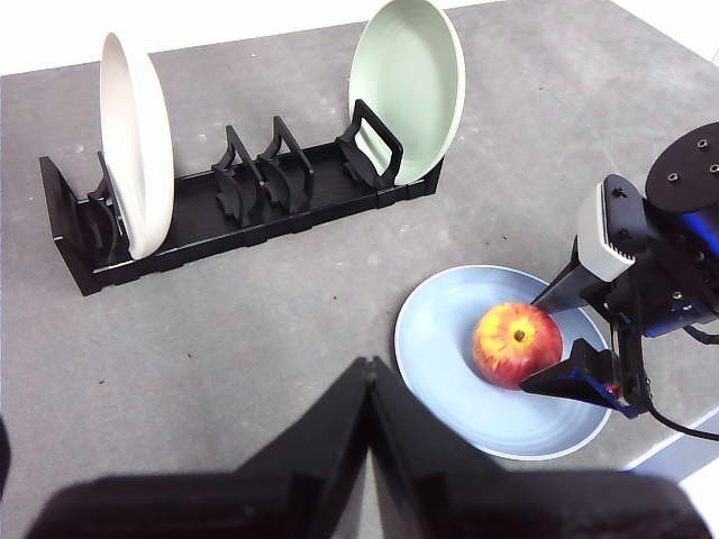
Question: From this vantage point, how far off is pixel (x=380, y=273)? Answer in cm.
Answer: 53.7 cm

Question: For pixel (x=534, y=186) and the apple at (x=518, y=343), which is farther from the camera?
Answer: pixel (x=534, y=186)

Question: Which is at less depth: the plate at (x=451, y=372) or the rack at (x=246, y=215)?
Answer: the plate

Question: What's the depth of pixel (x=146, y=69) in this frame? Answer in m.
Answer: 0.399 m

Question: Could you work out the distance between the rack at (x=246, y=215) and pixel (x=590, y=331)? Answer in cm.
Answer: 36.4 cm

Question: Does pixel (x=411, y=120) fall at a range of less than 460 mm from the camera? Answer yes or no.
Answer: no

